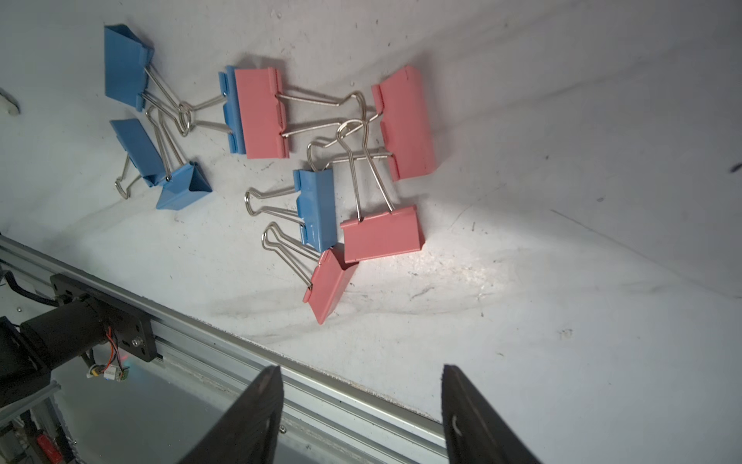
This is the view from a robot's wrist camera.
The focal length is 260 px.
Which way would a fan aimed from the small blue clip at (127, 58) at the pink clip at (398, 94) push the air, left or right as seen by the camera?
right
If you extend the line from the salmon-pink clip at (328, 281) through the small blue clip at (127, 58) beyond the small blue clip at (127, 58), does it keep heading left or right horizontally?
left
